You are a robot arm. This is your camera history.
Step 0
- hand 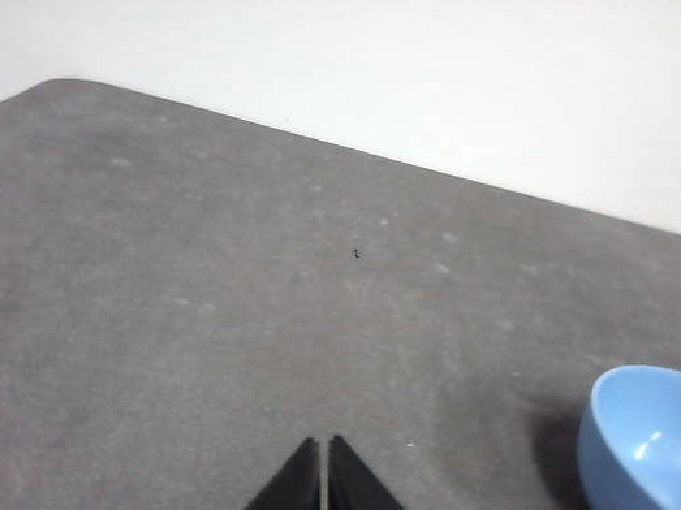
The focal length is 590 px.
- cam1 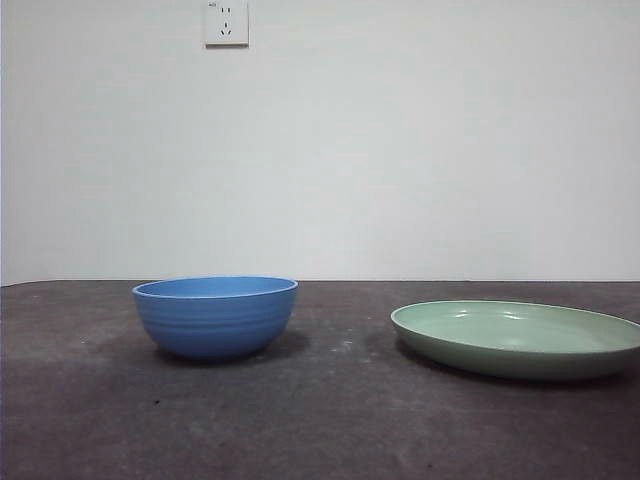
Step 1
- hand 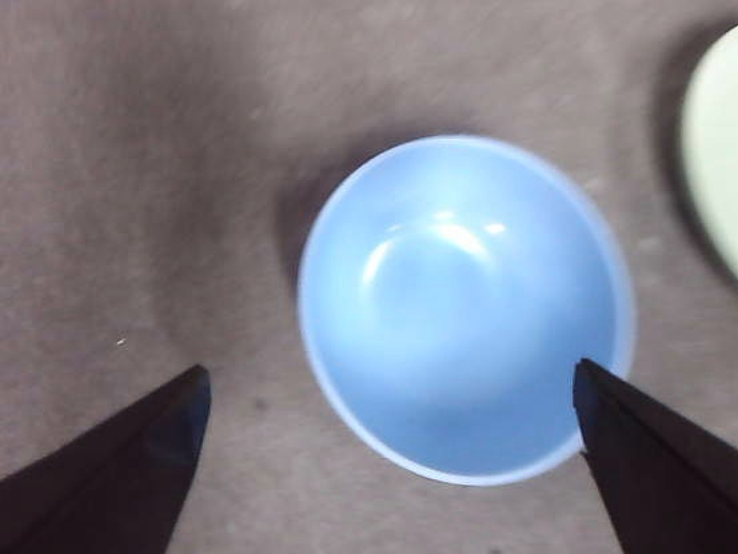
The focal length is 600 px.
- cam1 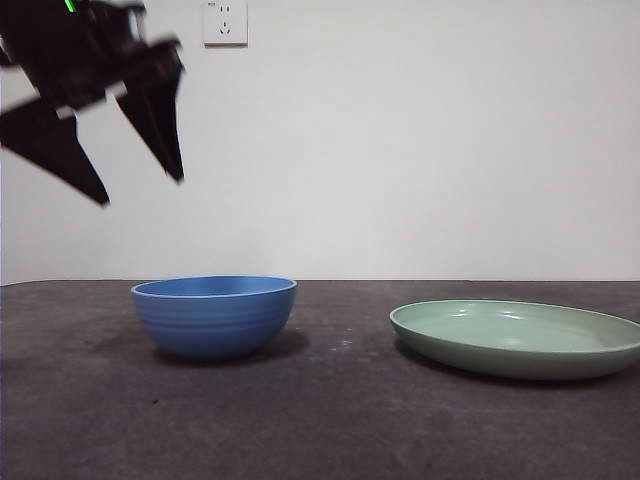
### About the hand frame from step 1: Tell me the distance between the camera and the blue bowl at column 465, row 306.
284 millimeters

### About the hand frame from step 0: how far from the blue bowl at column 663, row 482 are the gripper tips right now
268 millimeters

